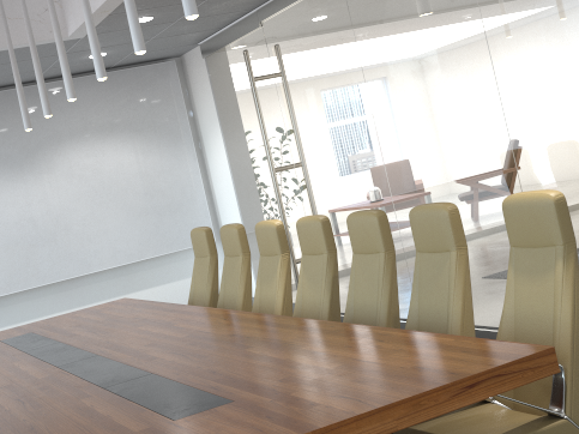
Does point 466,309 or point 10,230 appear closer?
point 466,309

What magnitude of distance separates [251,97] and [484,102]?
4.62 m

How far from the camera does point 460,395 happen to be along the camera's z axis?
3.90 metres

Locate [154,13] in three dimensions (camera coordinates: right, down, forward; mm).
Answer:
(-1329, -1991, 10312)

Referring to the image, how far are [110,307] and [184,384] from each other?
4.52 meters

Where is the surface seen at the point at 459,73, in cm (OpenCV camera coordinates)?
(134, -113, 831)

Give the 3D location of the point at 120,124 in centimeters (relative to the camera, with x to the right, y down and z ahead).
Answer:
(-219, -120, 1371)

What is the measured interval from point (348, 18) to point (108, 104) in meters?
4.89

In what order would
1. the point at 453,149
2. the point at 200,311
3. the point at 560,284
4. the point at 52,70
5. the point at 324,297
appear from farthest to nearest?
the point at 52,70 → the point at 453,149 → the point at 200,311 → the point at 324,297 → the point at 560,284

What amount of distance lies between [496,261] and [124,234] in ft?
21.1

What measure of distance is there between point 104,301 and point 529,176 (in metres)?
7.36

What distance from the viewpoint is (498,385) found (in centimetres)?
396

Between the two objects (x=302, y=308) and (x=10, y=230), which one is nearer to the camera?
(x=302, y=308)

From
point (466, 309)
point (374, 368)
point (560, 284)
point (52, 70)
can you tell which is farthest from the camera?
point (52, 70)

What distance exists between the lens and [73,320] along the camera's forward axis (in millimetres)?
9046

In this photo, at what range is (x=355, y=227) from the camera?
657 cm

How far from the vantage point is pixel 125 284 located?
13.9 m

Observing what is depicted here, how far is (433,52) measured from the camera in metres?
8.57

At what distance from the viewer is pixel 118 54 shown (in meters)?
12.7

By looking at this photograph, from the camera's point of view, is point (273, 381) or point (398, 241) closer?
point (273, 381)

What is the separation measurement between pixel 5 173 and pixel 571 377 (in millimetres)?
9707

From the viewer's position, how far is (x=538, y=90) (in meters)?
7.47

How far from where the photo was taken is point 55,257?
13326mm
